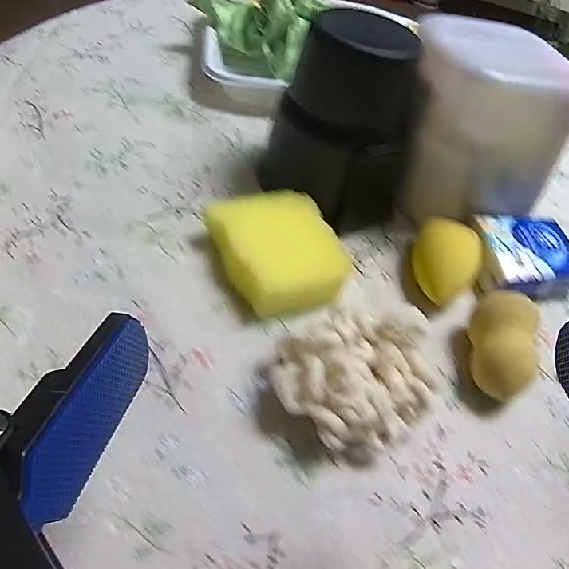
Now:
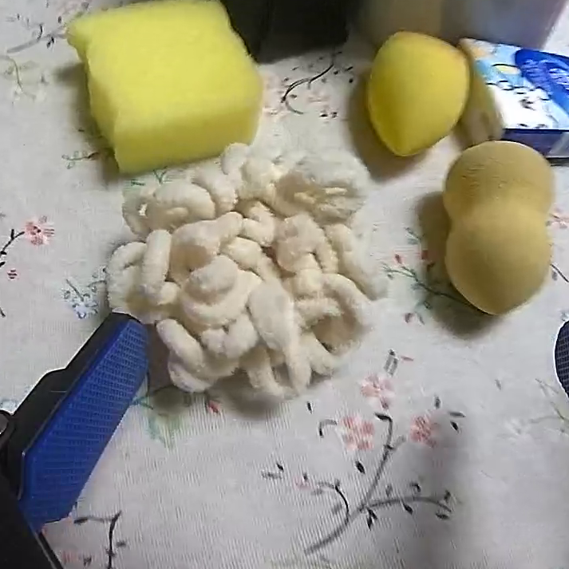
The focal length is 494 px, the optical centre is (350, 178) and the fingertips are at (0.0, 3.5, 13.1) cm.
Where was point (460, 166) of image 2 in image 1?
[478, 309]
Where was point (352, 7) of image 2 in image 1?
[396, 195]
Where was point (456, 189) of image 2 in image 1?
[475, 324]
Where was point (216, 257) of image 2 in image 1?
[350, 370]
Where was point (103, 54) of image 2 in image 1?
[242, 237]
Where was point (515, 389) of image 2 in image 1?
[520, 448]
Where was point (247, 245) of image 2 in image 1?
[361, 363]
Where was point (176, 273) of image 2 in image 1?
[322, 381]
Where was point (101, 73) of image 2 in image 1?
[244, 252]
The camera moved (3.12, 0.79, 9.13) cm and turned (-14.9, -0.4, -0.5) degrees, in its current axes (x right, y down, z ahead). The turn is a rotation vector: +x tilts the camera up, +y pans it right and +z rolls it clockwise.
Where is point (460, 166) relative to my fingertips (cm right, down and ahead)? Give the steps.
In image 1: (478, 309)
Lens distortion: too large to triangulate
Estimated depth ≈ 16.0 cm
Right of the camera = (x - centre x) · depth / focal length = (460 - 350) · 16.0 / 494 = 3.6 cm
Down from the camera = (y - centre y) · depth / focal length = (166 - 178) · 16.0 / 494 = -0.4 cm
Offset = (right, down, depth) - fingertips = (3.6, -0.4, 16.0) - (0.0, 3.5, 13.1) = (3.6, -3.9, 2.9) cm
Between the fingers? no
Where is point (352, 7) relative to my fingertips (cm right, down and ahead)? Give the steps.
In image 1: (396, 195)
Lens distortion: too large to triangulate
Estimated depth ≈ 22.6 cm
Right of the camera ≈ 0.1 cm
Down from the camera ≈ -8.2 cm
Offset = (right, down, depth) - fingertips = (0.1, -8.2, 22.6) - (0.0, 3.5, 13.1) = (0.1, -11.7, 9.5) cm
Between the fingers? no
